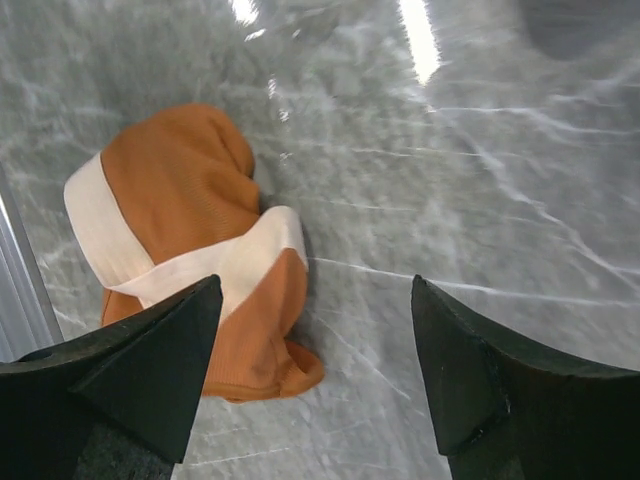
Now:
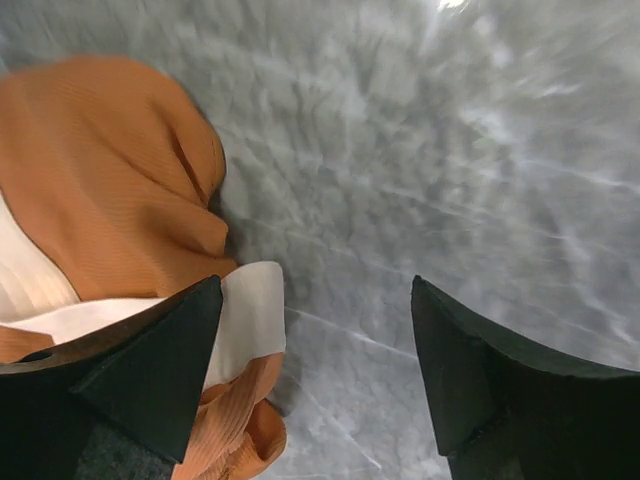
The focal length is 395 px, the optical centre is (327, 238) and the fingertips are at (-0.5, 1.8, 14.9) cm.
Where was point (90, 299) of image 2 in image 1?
[163, 262]
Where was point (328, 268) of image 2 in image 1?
[331, 217]
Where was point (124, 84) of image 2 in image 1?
[193, 111]
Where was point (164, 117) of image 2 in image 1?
[216, 125]
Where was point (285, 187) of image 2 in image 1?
[293, 165]
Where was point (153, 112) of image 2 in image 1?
[209, 122]
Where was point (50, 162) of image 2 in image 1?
[149, 169]
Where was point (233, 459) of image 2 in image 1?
[281, 375]
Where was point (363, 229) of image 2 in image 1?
[348, 182]
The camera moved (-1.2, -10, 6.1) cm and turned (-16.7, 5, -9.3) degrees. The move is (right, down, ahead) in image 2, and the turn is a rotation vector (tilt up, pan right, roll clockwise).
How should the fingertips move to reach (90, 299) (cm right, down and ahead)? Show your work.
Same point in image 1: (163, 262)
Lens distortion: small
Corrected for the turn = (163, 262) rotated by (16.7, -5, 9.3) degrees = (122, 112)
Parallax in y = 112 - 299 = -187 px
Pixels from centre = 112 - 238 = -126 px
Depth = (focal length * move down - pixels from centre * move ahead) / parallax = (395 * (-10) - (-126) * 6.1) / (-187) = (-3950 - (-768.6)) / (-187) = -3181.4 / (-187) = 17.0 cm
Right of the camera = (x - centre x) * depth / focal length = (90 - 327) * 17.0 / 395 = -10.2 cm
Down from the camera = (y - centre y) * depth / focal length = (299 - 238) * 17.0 / 395 = 2.6 cm
From the fingertips = (right, down, depth) - fingertips = (-10.2, 2.6, 17.0) - (-0.5, 1.8, 14.9) = (-9.7, 0.8, 2.1) cm
If I closed now, would that point be between the fingertips? no
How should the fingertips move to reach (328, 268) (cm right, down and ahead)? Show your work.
Same point in image 1: (331, 217)
Lens distortion: small
Corrected for the turn = (331, 217) rotated by (16.7, -5, 9.3) degrees = (309, 95)
Parallax in y = 95 - 268 = -173 px
Pixels from centre = 95 - 238 = -143 px
Depth = (focal length * move down - pixels from centre * move ahead) / parallax = (395 * (-10) - (-143) * 6.1) / (-173) = (-3950 - (-872.3)) / (-173) = -3077.7 / (-173) = 17.8 cm
Right of the camera = (x - centre x) * depth / focal length = (328 - 327) * 17.8 / 395 = 0.0 cm
Down from the camera = (y - centre y) * depth / focal length = (268 - 238) * 17.8 / 395 = 1.4 cm
From the fingertips = (right, down, depth) - fingertips = (0.0, 1.4, 17.8) - (-0.5, 1.8, 14.9) = (0.5, -0.4, 2.9) cm
If I closed now, would that point be between the fingertips? no
